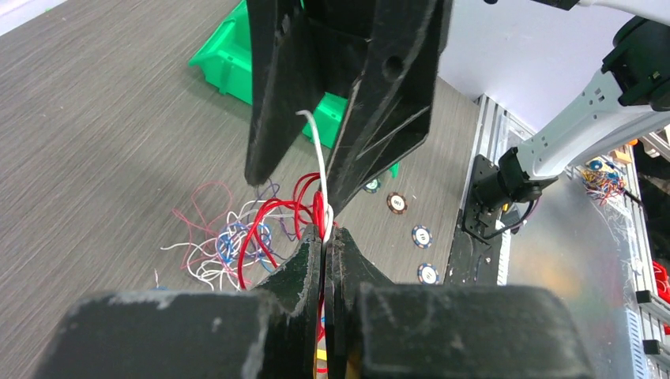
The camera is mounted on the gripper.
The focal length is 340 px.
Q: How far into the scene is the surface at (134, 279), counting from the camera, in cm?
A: 38.0
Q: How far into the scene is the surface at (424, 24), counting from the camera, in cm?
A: 12.4
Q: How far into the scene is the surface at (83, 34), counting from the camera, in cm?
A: 47.3
